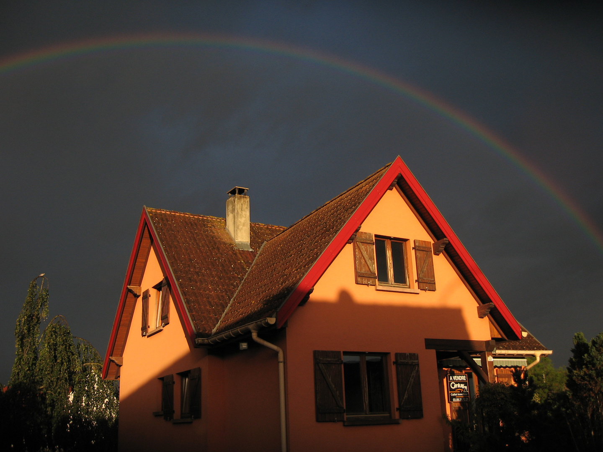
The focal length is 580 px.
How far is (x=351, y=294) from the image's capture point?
1212 centimetres

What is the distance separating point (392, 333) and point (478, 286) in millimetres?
2700

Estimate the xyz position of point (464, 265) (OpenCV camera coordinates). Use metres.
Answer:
(3.79, 0.91, 13.47)

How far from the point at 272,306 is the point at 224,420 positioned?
3189 mm

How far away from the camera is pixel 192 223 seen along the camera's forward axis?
17250 millimetres

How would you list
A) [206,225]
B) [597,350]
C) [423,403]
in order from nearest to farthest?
[597,350]
[423,403]
[206,225]

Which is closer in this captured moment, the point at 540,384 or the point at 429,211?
the point at 429,211

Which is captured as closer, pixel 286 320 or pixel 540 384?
pixel 286 320

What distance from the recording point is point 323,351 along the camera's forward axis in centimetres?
1125

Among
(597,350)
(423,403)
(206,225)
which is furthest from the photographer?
(206,225)

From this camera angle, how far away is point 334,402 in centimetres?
1099

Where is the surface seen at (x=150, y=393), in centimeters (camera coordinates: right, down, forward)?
(-416, 461, 1594)

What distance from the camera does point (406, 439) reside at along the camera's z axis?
38.3ft

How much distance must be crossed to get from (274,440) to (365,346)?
8.58ft

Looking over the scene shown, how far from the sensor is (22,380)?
727 inches

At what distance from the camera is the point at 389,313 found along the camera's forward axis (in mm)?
12445

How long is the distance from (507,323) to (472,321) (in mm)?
944

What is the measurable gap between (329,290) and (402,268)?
89.4 inches

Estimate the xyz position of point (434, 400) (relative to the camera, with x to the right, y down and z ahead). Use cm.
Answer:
(284, 373, 1238)

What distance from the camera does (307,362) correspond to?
1104 centimetres

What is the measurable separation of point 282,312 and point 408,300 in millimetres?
3538

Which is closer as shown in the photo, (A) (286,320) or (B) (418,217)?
(A) (286,320)

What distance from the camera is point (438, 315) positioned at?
518 inches
